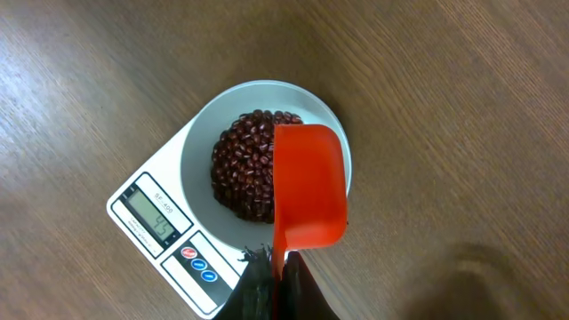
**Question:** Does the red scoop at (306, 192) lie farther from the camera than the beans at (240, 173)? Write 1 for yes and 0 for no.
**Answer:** 0

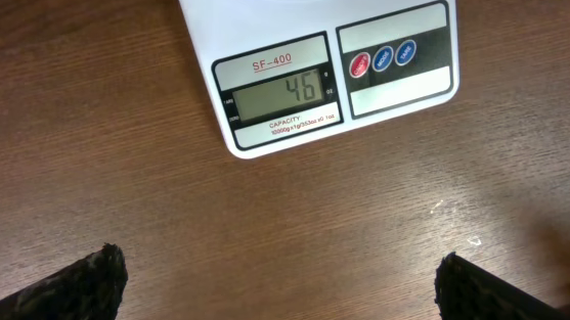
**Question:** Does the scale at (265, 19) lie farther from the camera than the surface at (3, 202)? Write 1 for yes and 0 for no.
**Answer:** 0

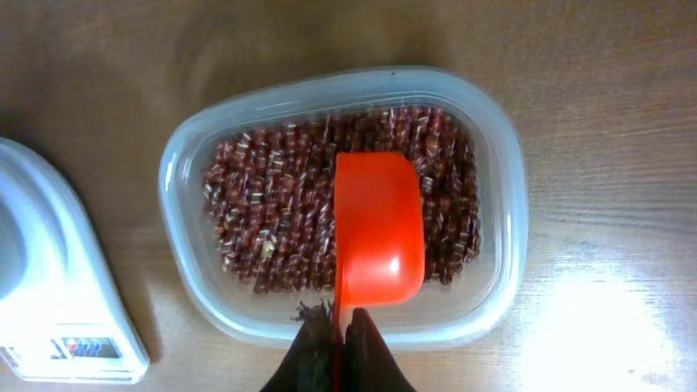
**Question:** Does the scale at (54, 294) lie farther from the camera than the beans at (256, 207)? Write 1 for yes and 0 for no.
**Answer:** 1

